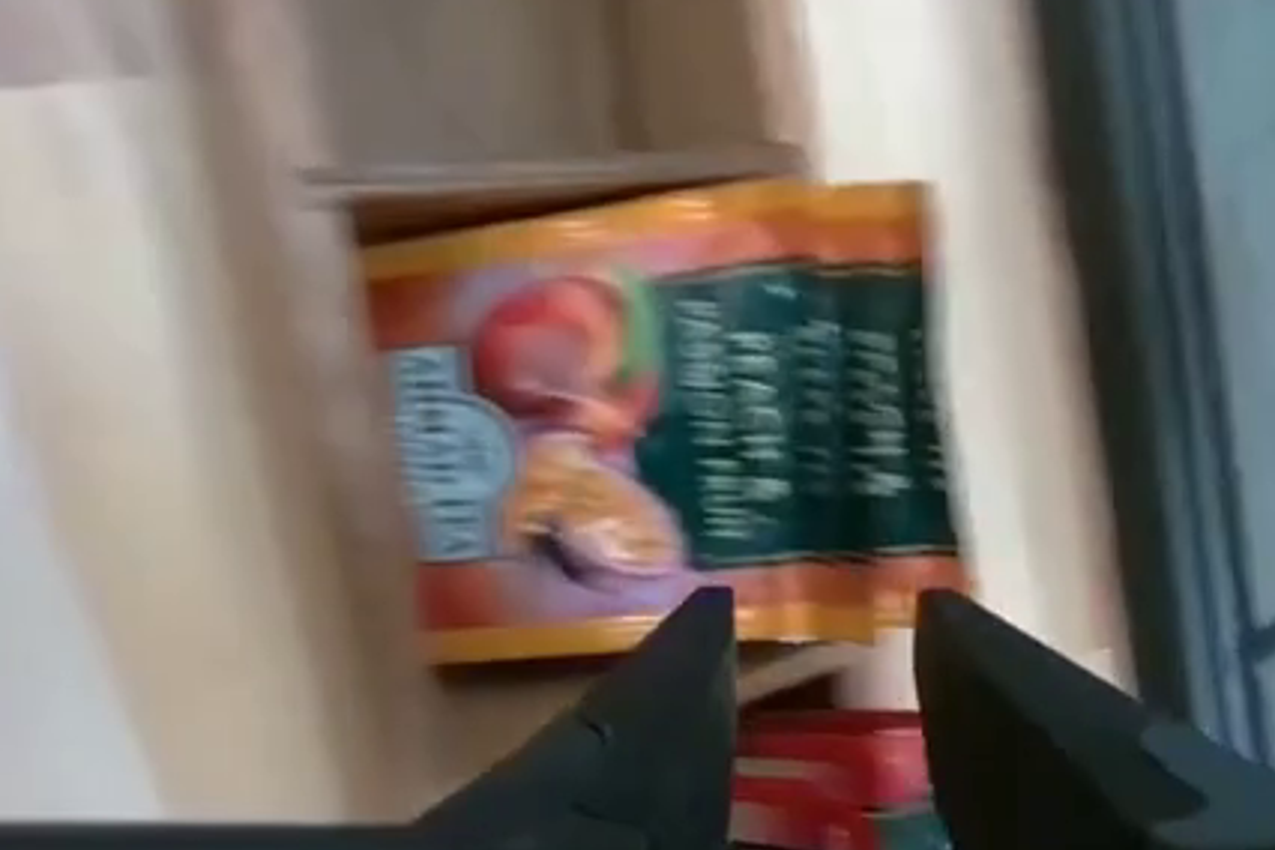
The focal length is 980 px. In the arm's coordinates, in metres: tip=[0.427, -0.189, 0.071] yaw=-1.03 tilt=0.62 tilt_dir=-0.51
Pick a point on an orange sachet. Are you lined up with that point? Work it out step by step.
Orange sachet: pixel (656, 420)
Going straight down, the gripper lands at: (670, 568)
Gap right in the picture ≈ -0.004 m
Gap up in the picture ≈ 0.021 m
Picture right, in the arm's axes = (cos(yaw), sin(yaw)) = (cos(-1.03), sin(-1.03)) = (0.515, -0.857)
Picture up, in the arm's axes = (-sin(yaw), cos(yaw)) = (0.857, 0.515)
Move = gap right × picture right + gap up × picture up = -0.004 × (0.515, -0.857) + 0.021 × (0.857, 0.515) = (0.016, 0.014) m
Goal = tip + move = (0.427, -0.189) + (0.016, 0.014) = (0.443, -0.175) m
Length of the move = √(0.016² + 0.014²) = 0.021 m
Lined up (within 0.02 m)? 0.021 ≥ 0.02, so no
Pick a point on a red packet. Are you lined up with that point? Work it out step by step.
Red packet: pixel (806, 839)
Going straight down, the gripper lands at: (670, 568)
Gap right in the picture ≈ 0.009 m
Gap up in the picture ≈ -0.035 m
Picture right, in the arm's axes = (cos(yaw), sin(yaw)) = (cos(-1.03), sin(-1.03)) = (0.515, -0.857)
Picture up, in the arm's axes = (-sin(yaw), cos(yaw)) = (0.857, 0.515)
Move = gap right × picture right + gap up × picture up = 0.009 × (0.515, -0.857) + (-0.035) × (0.857, 0.515) = (-0.025, -0.026) m
Goal = tip + move = (0.427, -0.189) + (-0.025, -0.026) = (0.402, -0.215) m
Length of the move = √((-0.025)² + (-0.026)²) = 0.036 m
Lined up (within 0.02 m)? 0.036 ≥ 0.02, so no
